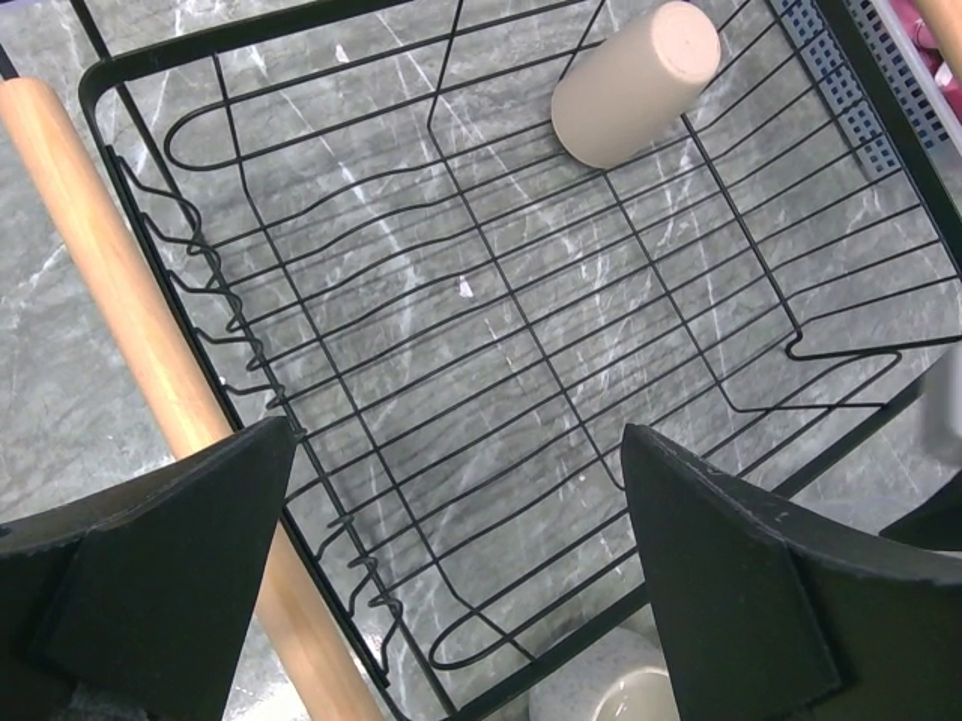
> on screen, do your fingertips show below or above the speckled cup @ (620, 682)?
above
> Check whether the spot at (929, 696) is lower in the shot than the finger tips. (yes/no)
yes
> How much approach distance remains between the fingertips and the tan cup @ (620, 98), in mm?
299 mm
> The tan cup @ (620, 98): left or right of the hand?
right
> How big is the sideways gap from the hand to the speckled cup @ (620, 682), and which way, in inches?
right 3 in
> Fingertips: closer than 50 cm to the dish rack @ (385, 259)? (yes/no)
yes
